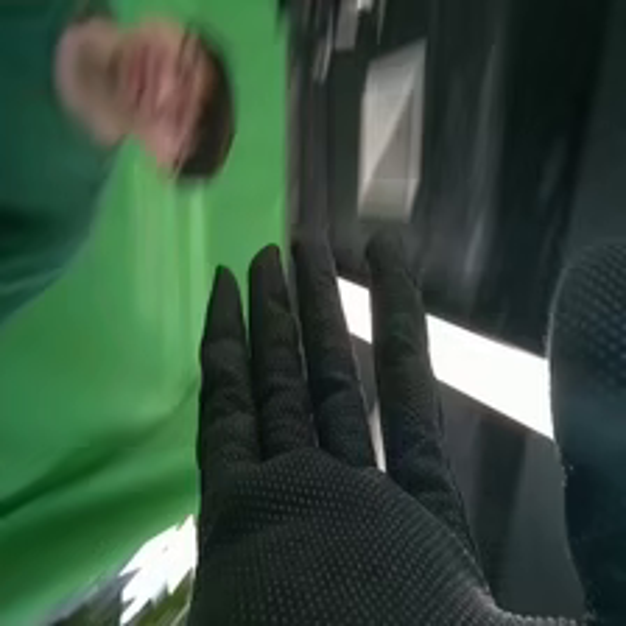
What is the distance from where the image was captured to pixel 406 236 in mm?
2292

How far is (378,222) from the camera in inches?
97.84

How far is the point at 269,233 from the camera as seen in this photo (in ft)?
5.224
